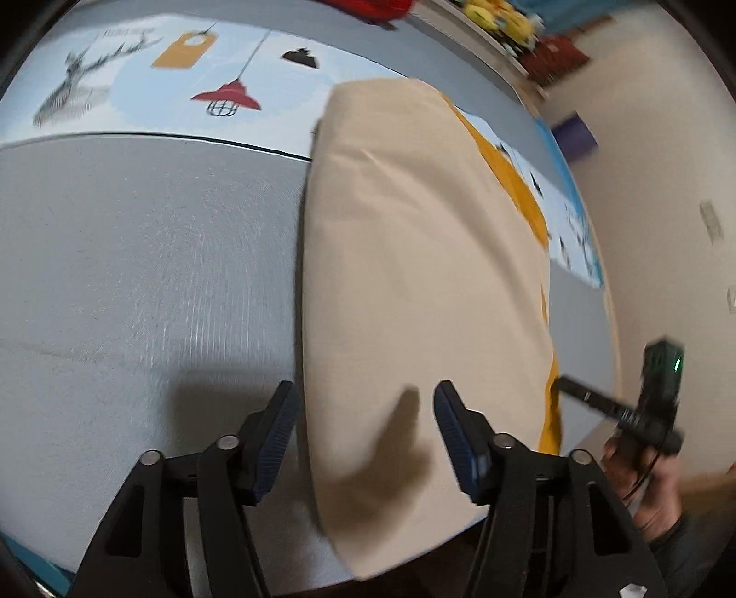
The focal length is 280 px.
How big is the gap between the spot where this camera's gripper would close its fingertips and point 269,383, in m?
0.091

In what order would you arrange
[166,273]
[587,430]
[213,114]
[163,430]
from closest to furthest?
[163,430] → [166,273] → [213,114] → [587,430]

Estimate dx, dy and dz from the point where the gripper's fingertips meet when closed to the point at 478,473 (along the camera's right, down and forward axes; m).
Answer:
(0.032, 0.011, -0.064)

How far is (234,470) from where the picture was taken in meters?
0.065

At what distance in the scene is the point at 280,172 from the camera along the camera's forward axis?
225mm

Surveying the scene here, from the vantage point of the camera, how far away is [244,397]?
17.6cm

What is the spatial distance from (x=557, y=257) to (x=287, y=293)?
595 mm

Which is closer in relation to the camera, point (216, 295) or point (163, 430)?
point (163, 430)

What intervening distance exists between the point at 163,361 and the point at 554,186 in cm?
99.3

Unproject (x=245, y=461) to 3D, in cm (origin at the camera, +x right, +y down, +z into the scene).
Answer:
(-3.4, 4.2, 6.7)

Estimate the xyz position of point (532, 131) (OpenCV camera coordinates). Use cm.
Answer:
(62.7, -68.4, 77.1)

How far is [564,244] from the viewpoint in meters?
0.586

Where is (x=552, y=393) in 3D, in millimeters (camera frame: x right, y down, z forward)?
(200, 87, 249)

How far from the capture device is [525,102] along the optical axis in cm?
87.5

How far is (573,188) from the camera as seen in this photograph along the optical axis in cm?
75.5

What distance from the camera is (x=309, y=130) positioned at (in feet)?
0.829

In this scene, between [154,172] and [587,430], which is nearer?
[154,172]

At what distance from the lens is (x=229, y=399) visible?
17.1 cm

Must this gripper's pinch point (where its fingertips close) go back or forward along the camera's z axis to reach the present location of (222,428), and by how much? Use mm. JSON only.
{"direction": "forward", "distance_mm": 33}

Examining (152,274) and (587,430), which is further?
(587,430)

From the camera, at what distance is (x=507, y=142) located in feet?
1.817

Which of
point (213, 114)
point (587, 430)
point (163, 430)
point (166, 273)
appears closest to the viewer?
point (163, 430)

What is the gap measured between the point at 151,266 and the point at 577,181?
1.620 m

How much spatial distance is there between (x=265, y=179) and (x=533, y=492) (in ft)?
0.870

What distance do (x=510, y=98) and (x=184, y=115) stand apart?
117.1 cm

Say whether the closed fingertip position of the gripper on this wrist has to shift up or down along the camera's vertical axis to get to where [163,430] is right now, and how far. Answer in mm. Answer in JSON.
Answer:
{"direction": "down", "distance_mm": 43}

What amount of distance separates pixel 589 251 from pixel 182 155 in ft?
3.461
